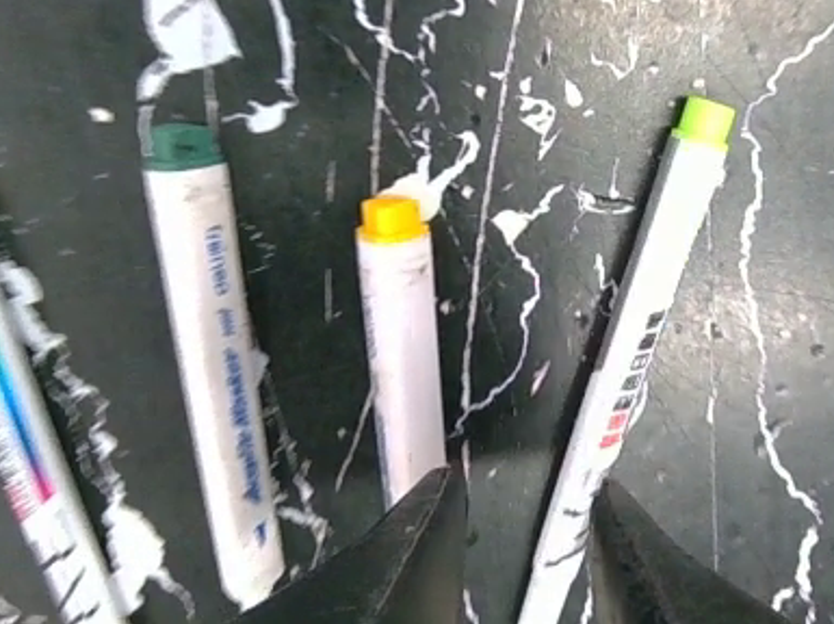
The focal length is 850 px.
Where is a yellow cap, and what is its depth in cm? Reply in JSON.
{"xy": [388, 215], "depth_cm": 14.9}
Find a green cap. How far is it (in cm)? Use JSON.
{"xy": [707, 122], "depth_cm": 15.2}
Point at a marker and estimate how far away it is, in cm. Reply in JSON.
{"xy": [692, 165], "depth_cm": 15.3}
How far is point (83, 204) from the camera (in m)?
0.153
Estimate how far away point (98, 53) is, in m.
0.144
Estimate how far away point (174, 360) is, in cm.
16.5
